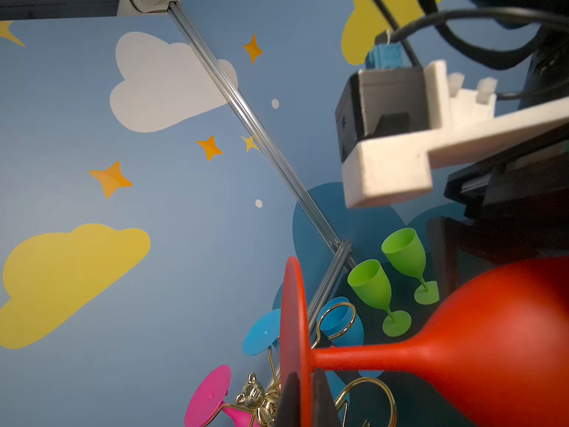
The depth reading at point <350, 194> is 107 mm.
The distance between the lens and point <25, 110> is 493 mm.
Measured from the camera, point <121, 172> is 557 mm away.
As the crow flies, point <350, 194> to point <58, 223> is 553 mm.
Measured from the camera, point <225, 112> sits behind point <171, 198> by 194 mm.
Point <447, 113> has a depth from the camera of 91 mm.
